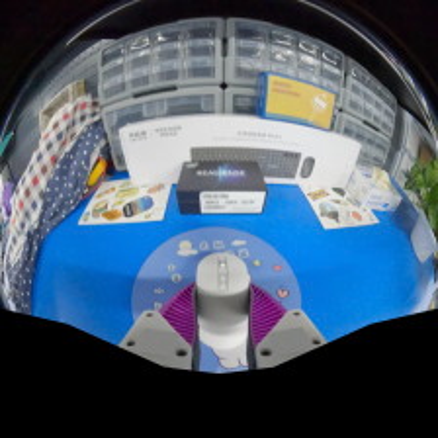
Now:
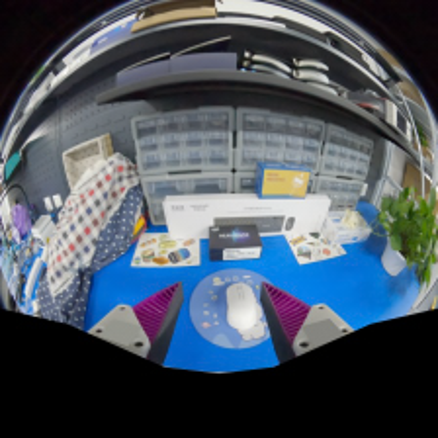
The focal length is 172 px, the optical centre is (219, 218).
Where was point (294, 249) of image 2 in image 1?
[314, 205]
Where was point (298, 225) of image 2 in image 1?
[318, 173]
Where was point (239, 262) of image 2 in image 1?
[228, 218]
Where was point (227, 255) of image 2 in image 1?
[207, 203]
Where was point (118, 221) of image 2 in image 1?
[70, 166]
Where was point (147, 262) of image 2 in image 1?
[96, 218]
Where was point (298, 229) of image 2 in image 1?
[317, 179]
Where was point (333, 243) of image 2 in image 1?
[363, 206]
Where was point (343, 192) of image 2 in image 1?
[368, 145]
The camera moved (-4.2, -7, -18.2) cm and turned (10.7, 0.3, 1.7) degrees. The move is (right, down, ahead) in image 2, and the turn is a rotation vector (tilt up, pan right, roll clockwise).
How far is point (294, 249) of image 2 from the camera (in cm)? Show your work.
In image 1: (314, 205)
Lens distortion: too large to triangulate
Depth ≈ 49.4 cm
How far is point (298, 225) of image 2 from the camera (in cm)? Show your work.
In image 1: (318, 173)
Lens distortion: too large to triangulate
Depth ≈ 52.7 cm
